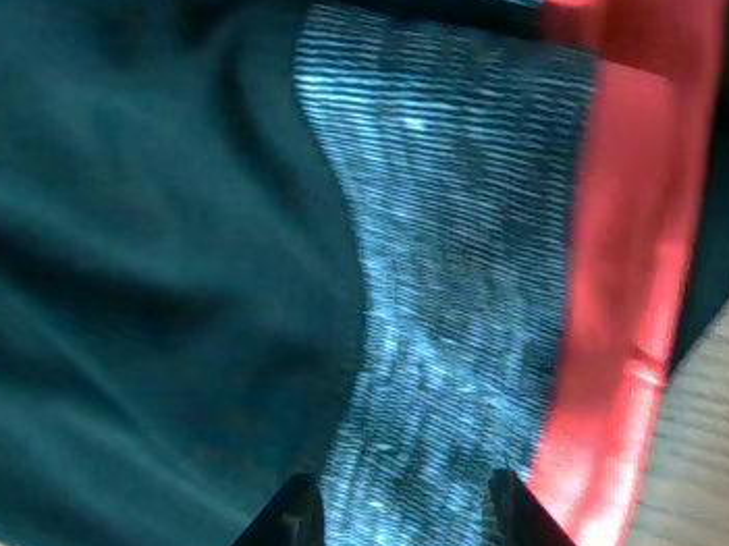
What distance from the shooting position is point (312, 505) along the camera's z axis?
0.259 ft

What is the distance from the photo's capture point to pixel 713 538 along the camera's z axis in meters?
0.167

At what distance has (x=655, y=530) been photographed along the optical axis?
0.565ft

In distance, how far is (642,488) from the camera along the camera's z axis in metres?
0.167

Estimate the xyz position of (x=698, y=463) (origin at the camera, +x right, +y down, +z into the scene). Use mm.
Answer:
(81, 46, 157)

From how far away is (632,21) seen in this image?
10.2cm

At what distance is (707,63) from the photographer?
0.103 m

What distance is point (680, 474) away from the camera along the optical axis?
6.33 inches

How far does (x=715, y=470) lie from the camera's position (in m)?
0.156

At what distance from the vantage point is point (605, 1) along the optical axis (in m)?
0.101
